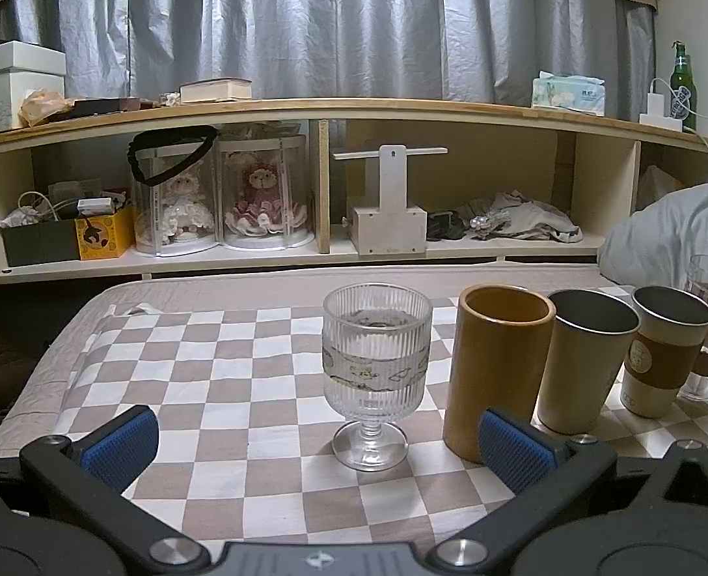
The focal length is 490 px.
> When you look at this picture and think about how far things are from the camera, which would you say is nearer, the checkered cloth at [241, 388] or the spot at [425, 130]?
It's the checkered cloth at [241, 388].
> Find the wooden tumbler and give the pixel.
[495, 372]
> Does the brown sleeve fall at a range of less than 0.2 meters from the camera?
nope
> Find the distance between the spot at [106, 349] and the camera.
0.480 meters, roughly.
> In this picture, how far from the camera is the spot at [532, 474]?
It's 0.108 meters away.
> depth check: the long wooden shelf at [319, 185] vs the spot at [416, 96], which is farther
The spot at [416, 96] is deeper.
